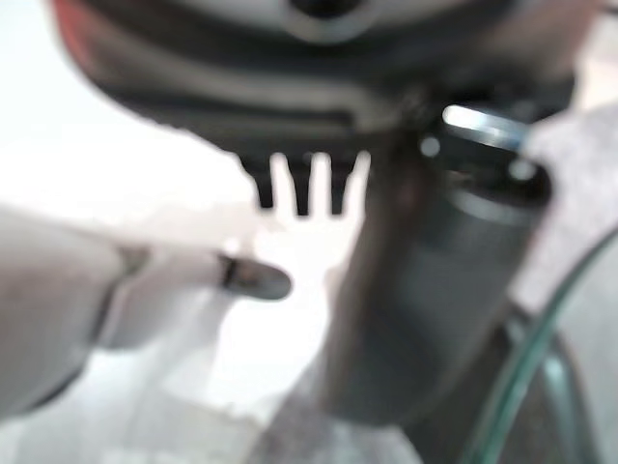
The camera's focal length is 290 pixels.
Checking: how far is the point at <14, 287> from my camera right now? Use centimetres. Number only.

9.7

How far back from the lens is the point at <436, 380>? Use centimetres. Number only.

7.5

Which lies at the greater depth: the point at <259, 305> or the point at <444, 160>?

point at <259, 305>

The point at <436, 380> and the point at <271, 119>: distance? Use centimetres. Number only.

7.3

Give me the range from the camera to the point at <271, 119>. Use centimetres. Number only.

5.8

